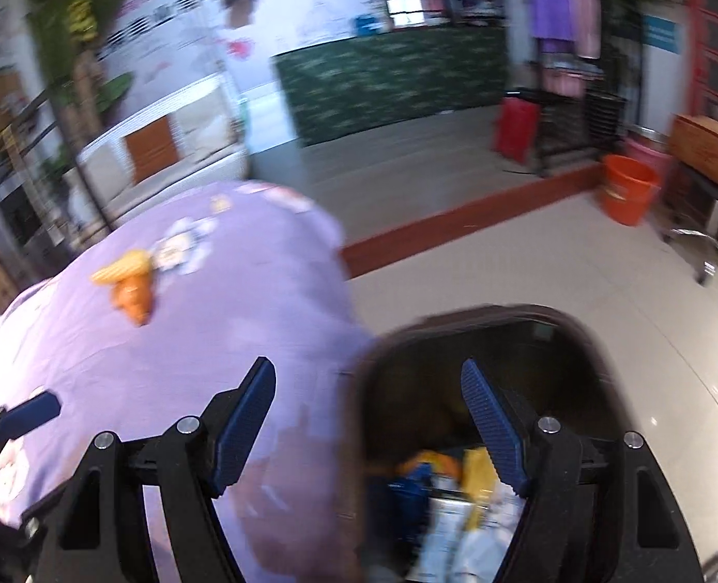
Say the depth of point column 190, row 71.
1797 millimeters

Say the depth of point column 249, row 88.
2054 millimeters

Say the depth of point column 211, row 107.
1424 millimeters

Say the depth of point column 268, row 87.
2090 millimeters

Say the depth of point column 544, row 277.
1000 millimeters

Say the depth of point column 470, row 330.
245 millimeters

